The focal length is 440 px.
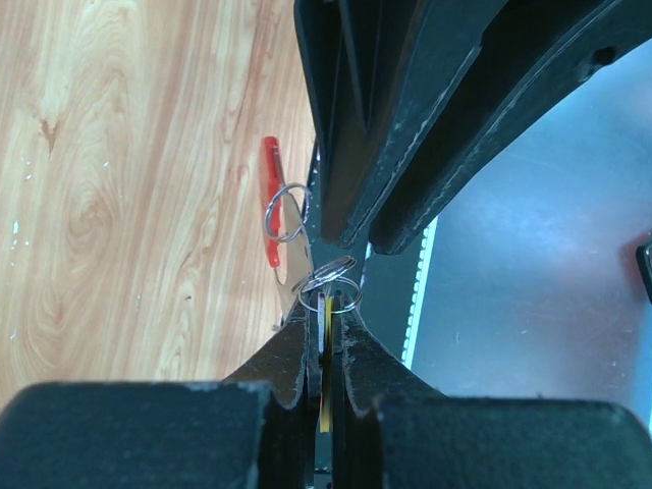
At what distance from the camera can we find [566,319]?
0.479 metres

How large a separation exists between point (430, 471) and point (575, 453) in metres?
0.011

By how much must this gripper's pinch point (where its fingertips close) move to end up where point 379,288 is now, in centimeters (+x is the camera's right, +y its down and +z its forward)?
(5.0, 2.2, 26.0)

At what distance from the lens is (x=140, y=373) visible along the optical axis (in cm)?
35.1

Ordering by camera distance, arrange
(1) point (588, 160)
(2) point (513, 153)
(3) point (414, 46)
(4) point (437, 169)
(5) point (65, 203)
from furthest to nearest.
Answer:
(1) point (588, 160), (2) point (513, 153), (5) point (65, 203), (4) point (437, 169), (3) point (414, 46)

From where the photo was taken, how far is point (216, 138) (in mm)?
368

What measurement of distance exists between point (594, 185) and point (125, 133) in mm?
482

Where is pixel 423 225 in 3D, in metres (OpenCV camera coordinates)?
(0.030, -0.006, 0.137)

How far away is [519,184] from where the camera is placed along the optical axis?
0.458 metres

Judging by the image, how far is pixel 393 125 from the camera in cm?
10.7

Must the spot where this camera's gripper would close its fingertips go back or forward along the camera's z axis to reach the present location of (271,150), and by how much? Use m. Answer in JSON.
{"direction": "forward", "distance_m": 0.228}

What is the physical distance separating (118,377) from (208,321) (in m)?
0.080

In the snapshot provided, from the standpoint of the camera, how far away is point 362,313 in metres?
0.404

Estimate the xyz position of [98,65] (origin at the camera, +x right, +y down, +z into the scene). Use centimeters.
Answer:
(-17.6, -13.8, 34.1)

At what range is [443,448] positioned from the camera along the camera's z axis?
0.032m

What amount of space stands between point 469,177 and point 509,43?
3.6cm

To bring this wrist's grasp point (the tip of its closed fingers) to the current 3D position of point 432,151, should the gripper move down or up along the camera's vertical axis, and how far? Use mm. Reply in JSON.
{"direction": "up", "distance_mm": 45}

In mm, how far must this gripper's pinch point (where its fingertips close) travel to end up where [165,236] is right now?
246

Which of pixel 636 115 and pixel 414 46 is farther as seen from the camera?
pixel 636 115

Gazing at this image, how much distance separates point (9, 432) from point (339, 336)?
7.6cm

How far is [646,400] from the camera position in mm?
519

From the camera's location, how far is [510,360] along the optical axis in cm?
45.6

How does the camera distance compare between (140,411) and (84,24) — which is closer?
(140,411)

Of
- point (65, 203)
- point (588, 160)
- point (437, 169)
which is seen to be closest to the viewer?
point (437, 169)

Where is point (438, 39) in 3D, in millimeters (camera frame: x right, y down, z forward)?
(24, -43, 92)

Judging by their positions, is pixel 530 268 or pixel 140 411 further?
pixel 530 268

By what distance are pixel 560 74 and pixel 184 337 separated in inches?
12.99
